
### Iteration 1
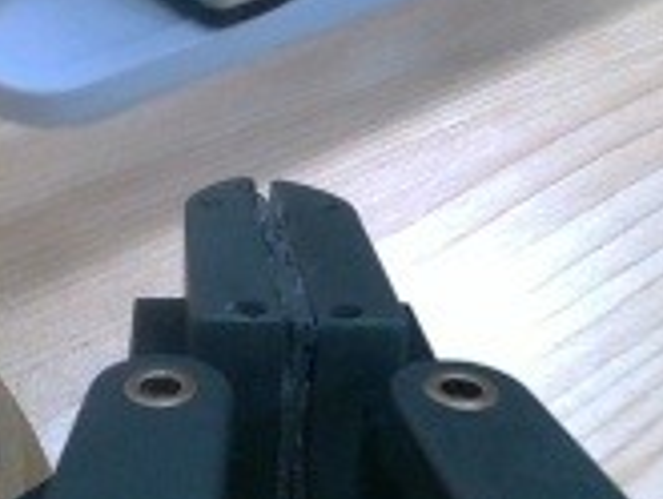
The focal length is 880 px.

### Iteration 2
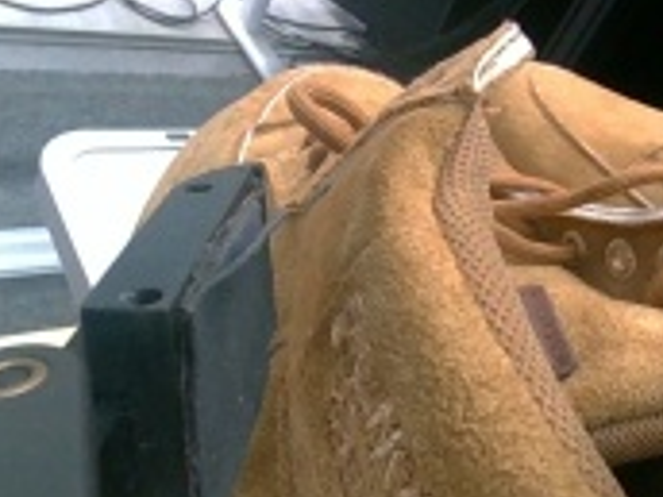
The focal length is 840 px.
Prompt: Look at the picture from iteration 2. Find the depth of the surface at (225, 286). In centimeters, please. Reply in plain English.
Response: About 9.0 cm.

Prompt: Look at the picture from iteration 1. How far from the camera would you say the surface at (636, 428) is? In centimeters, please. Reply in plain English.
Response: Its depth is about 19.6 cm.

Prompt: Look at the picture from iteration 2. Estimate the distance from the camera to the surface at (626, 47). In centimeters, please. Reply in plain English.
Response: The camera is 148.5 cm from the surface at (626, 47).

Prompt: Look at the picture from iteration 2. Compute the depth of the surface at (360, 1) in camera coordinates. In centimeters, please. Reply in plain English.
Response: It's roughly 196.5 cm from the lens.

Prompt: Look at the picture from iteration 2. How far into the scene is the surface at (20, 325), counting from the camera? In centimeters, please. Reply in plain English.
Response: Looks like 124.1 cm.

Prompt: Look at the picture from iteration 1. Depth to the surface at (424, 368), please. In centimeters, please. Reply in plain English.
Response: Maybe 8.3 cm.

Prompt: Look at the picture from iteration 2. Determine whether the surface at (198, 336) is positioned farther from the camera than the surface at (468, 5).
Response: no

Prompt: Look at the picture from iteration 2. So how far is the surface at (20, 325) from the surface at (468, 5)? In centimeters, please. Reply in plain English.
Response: Roughly 108.0 cm in a straight line.

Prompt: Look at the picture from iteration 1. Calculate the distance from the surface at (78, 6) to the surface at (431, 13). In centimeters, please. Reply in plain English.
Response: That's roughly 10.4 cm.

